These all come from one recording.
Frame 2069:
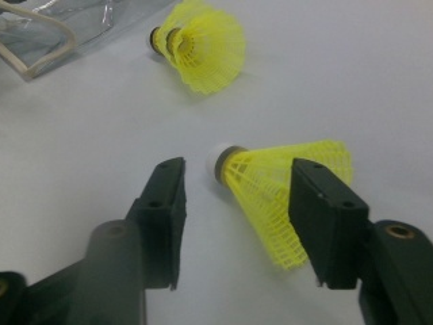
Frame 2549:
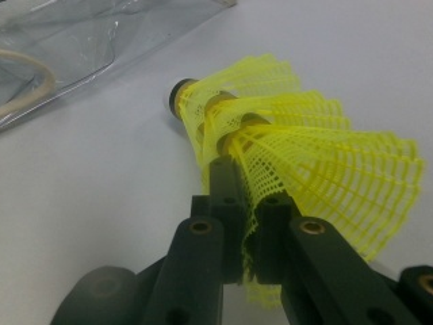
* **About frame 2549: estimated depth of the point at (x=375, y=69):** 8 inches
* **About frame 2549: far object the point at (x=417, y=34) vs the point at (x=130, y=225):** The point at (x=417, y=34)
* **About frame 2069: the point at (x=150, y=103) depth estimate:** 10 inches
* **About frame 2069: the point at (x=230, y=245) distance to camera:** 7 inches
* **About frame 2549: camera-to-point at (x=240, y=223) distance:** 3 inches
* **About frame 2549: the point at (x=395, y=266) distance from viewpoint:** 5 inches
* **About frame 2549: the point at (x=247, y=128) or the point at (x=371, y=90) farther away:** The point at (x=371, y=90)
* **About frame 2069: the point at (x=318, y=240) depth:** 3 inches
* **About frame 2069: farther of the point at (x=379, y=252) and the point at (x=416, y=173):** The point at (x=416, y=173)
